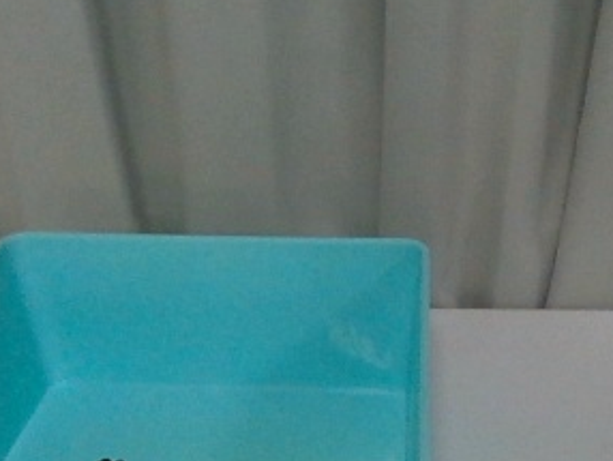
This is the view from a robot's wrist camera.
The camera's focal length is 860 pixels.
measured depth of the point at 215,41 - 510 millimetres
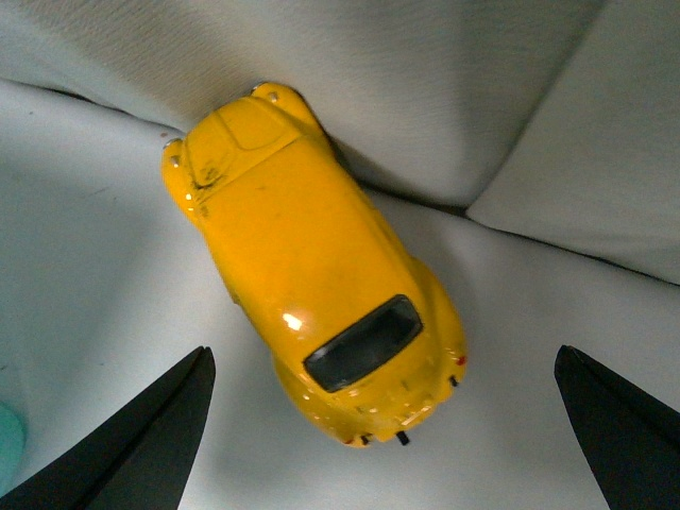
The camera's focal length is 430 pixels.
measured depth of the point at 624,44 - 52 millimetres
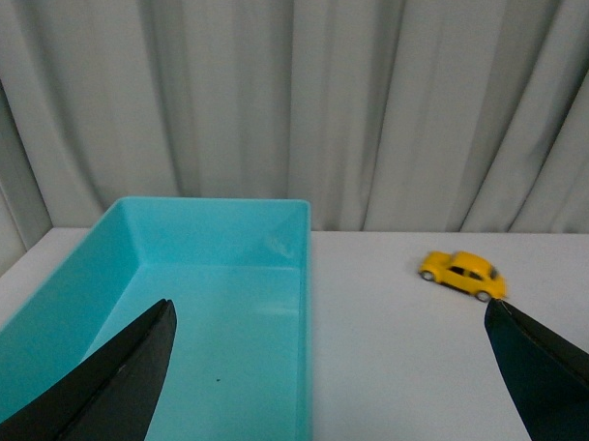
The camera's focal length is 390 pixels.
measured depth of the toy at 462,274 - 482 millimetres
